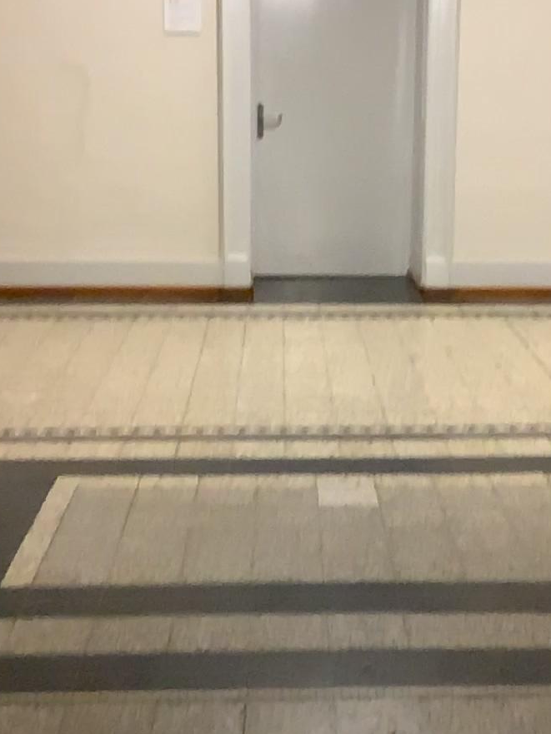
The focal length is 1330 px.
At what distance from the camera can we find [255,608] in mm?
3529

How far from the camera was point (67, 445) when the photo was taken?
486 centimetres

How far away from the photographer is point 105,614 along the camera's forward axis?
11.5ft

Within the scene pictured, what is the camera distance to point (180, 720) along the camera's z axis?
118 inches

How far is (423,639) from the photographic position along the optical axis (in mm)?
3337
